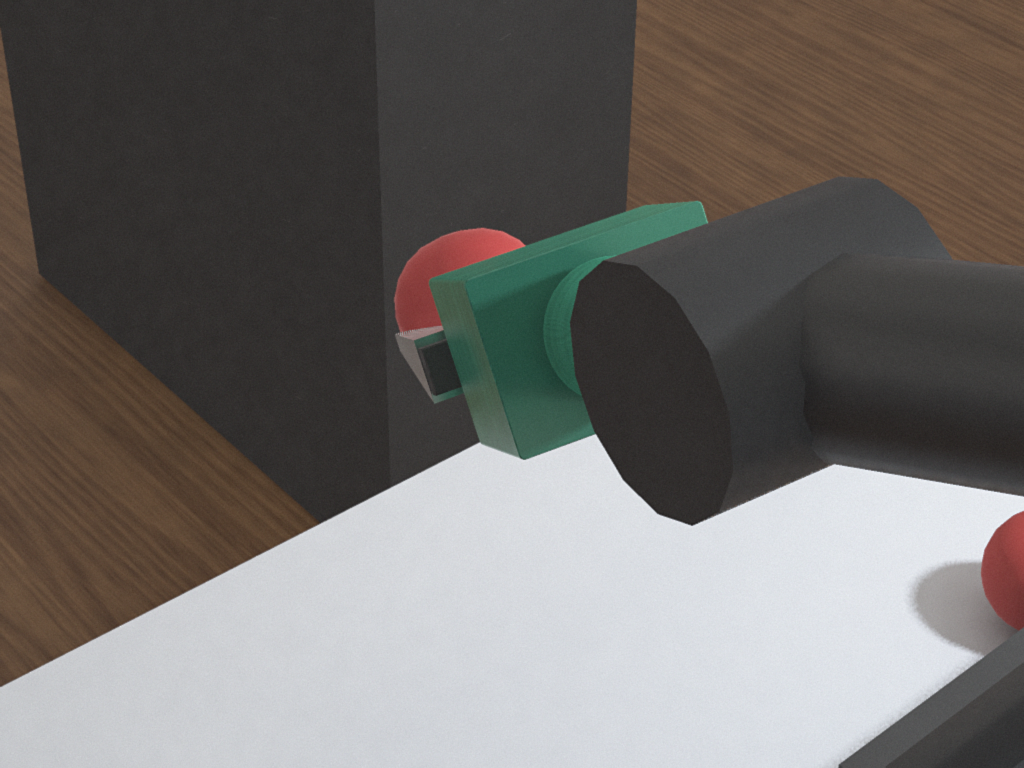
[INFO] 3D dist the surface at (416, 299) to the surface at (55, 141): 1.68 meters.
[INFO] the surface at (416, 299) depth (from camera): 0.77 meters.
[INFO] the surface at (20, 414) depth estimate: 2.35 meters.
[INFO] the surface at (841, 37) distance from viewpoint: 3.09 meters.
[INFO] the surface at (862, 237) camera range: 0.48 meters.
[INFO] Euclidean distance the surface at (20, 414) to the surface at (673, 601): 1.51 meters.
[INFO] farthest of the surface at (286, 120) and the surface at (55, 141): The surface at (55, 141).
